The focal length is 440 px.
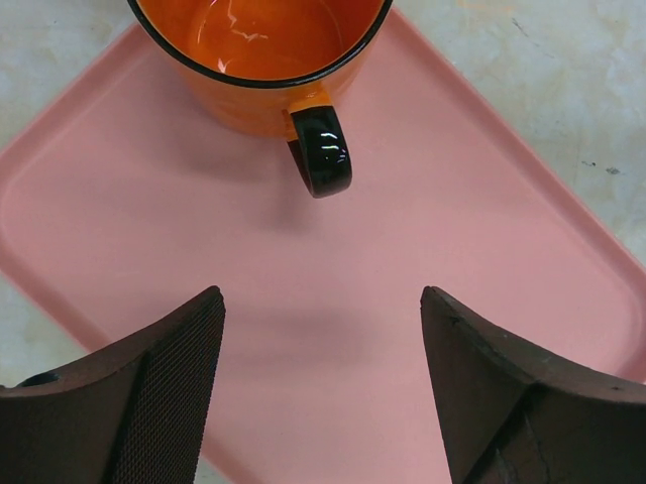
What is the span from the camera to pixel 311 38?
21.4 centimetres

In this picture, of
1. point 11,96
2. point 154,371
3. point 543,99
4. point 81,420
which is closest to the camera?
point 81,420

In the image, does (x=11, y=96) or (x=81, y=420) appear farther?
(x=11, y=96)

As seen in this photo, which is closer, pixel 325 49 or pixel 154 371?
pixel 154 371

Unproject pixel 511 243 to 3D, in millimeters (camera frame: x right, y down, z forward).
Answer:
(99, 1, 229)

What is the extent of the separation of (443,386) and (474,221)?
0.126 meters

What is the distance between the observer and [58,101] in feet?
0.657

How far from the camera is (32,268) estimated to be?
8.22 inches

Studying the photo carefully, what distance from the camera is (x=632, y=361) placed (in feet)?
0.770

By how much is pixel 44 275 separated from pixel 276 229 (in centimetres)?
11.4

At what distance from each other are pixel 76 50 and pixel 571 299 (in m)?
0.285

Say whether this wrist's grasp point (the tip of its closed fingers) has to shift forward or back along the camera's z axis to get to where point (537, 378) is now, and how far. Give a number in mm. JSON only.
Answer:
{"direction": "back", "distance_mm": 75}

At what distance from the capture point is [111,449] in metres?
0.070

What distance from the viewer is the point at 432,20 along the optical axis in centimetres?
22.7

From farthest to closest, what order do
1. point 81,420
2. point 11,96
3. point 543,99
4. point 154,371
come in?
point 543,99 > point 11,96 > point 154,371 > point 81,420

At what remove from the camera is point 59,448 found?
5.7cm

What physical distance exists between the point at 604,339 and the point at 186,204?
9.17 inches

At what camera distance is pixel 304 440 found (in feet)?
0.726

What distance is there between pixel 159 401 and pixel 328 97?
10.6cm

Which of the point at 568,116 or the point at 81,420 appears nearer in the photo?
the point at 81,420

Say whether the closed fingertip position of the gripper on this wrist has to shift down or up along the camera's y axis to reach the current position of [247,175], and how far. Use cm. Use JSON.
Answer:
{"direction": "up", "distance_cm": 5.2}

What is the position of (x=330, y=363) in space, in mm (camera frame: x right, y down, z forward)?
(4, 62, 222)

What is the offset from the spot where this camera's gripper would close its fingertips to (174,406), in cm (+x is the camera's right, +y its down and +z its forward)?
(-3.4, 1.9, -5.0)

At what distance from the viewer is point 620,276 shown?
0.773ft

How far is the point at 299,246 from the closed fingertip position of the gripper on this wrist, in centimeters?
7.4

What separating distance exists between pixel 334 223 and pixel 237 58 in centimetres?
9.4

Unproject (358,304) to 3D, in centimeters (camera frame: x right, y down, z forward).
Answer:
(1.8, 3.2, 22.3)
